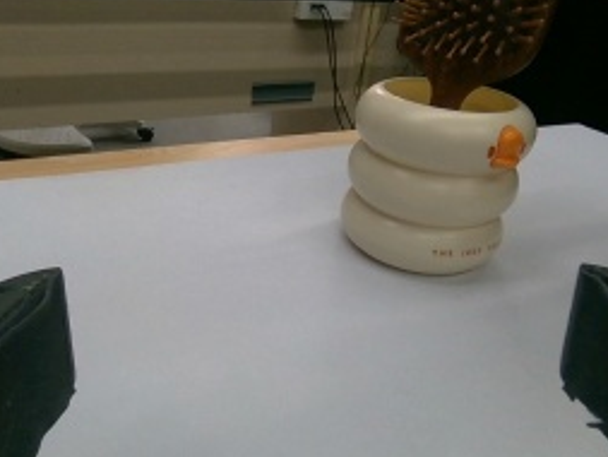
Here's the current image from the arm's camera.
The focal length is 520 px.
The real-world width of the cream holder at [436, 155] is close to 9.6 cm.
